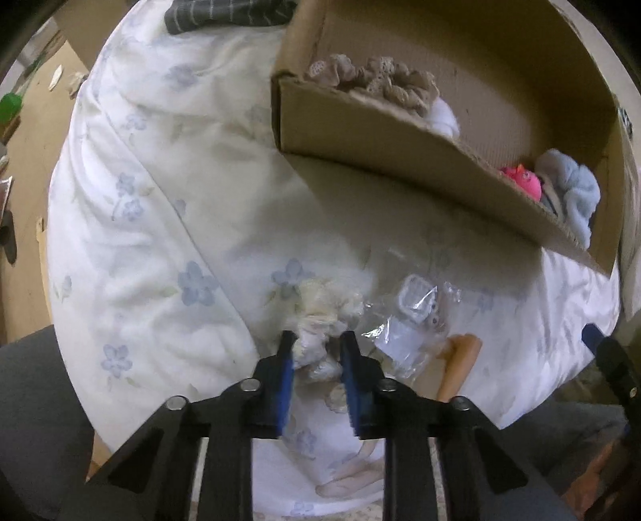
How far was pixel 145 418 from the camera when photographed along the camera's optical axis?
0.315 feet

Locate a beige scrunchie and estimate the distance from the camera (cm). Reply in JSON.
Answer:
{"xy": [376, 80], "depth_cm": 11.0}

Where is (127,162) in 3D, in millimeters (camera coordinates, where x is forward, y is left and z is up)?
(105, 114, 60)

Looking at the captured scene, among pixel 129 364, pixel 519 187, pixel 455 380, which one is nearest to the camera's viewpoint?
pixel 519 187

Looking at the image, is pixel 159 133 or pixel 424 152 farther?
pixel 159 133

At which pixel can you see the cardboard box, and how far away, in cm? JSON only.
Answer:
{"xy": [400, 148], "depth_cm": 6.8}

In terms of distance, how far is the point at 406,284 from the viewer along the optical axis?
0.410 ft

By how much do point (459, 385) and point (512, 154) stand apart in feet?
0.642

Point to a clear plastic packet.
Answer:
[412, 316]

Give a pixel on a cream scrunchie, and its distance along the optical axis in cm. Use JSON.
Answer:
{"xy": [327, 307], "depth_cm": 11.6}

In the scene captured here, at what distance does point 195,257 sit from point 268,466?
129 millimetres

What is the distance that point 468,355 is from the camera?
0.428ft

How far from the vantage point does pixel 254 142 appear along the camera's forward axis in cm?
12.0

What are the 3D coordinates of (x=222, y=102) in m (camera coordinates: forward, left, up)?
(0.118, 0.058, 0.095)

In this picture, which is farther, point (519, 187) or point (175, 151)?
point (175, 151)

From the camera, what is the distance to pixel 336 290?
0.121 m

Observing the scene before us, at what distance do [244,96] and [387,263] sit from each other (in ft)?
0.435

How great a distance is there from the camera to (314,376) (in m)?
0.105

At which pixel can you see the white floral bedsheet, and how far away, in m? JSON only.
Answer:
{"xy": [168, 209], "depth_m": 0.110}

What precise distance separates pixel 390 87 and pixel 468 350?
165 mm

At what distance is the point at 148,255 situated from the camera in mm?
107

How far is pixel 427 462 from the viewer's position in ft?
0.140
